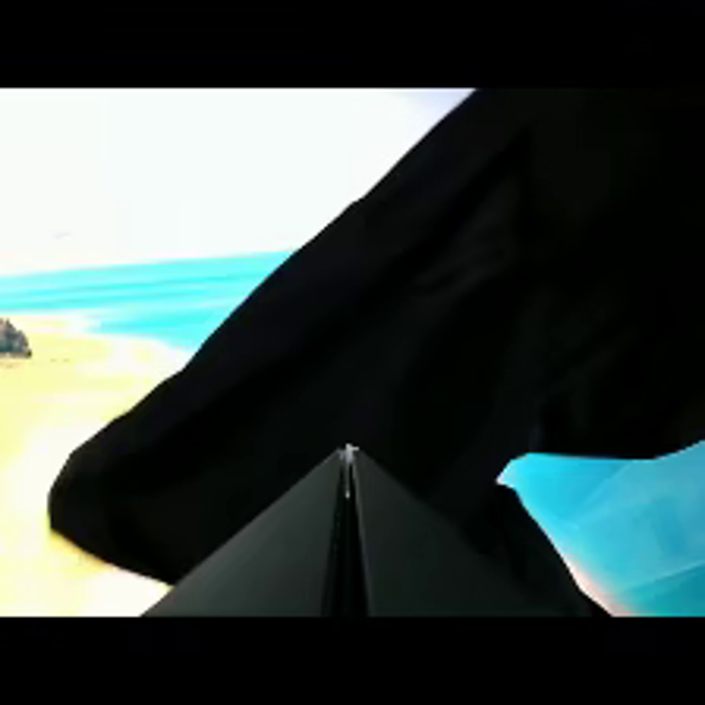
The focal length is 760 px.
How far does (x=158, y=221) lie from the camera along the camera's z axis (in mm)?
757

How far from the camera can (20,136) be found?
29.26 inches

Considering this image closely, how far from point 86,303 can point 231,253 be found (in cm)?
16.0

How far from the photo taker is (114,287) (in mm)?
706

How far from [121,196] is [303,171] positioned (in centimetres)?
21.7

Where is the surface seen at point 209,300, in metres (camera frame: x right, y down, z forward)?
(-0.116, -0.062, 0.737)

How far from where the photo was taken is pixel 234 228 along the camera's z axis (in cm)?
79.0

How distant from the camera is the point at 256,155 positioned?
85.0 cm

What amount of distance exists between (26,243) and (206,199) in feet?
0.624

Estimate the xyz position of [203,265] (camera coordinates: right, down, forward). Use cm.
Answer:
(-12.5, -9.9, 75.4)

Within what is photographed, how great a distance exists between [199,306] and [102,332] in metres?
0.098

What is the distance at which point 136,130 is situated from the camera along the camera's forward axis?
0.802 meters

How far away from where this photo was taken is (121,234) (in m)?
0.733

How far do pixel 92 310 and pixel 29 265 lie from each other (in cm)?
6.9

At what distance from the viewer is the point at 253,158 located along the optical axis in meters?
0.845

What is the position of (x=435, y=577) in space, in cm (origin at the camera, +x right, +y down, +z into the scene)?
(1.7, 3.4, 12.0)

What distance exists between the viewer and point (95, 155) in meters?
0.767

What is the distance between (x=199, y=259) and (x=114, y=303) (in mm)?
102
